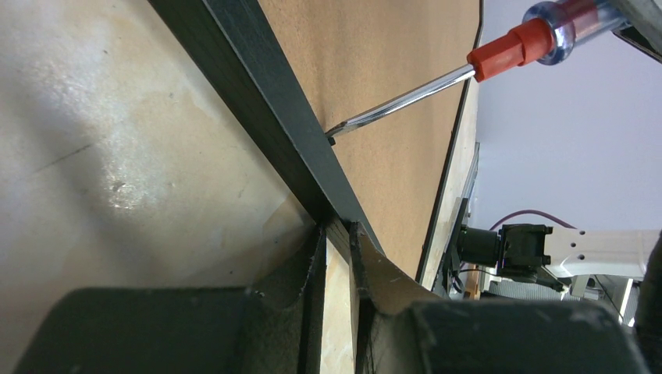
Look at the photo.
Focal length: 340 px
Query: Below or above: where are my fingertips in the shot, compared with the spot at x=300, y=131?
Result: Below
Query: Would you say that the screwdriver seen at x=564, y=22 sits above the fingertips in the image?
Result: Yes
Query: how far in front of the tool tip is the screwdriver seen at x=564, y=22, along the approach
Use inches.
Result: Around 1.0 inches
